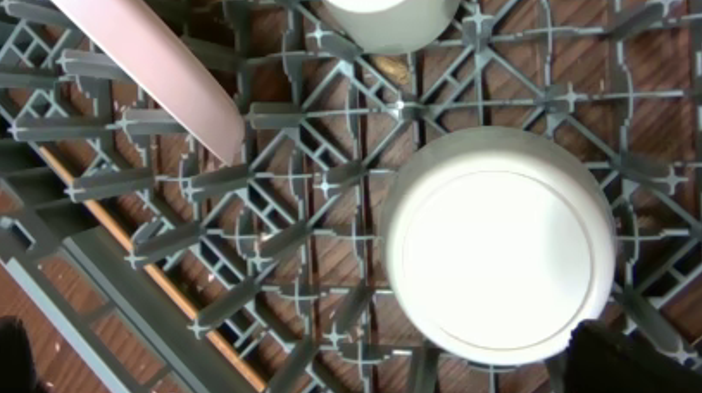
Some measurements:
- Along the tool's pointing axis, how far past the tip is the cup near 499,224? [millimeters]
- About 139 millimeters, forward only.
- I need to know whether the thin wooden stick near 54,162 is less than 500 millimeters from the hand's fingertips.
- Yes.
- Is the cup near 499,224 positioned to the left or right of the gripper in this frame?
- Right, I think.
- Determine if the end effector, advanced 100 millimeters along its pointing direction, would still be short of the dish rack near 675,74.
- Yes.
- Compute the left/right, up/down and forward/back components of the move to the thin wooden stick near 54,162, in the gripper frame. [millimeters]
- Shift 179 millimeters left, 110 millimeters down and 292 millimeters forward.
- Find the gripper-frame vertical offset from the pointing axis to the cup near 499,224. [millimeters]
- The gripper's vertical error to the cup near 499,224, expressed in its own frame, is 64 millimeters down.
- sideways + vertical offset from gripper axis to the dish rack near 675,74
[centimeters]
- In the gripper's frame, pointing the fingers straight at the dish rack near 675,74 calls for a shift of 20.8 centimeters right and 2.1 centimeters down.
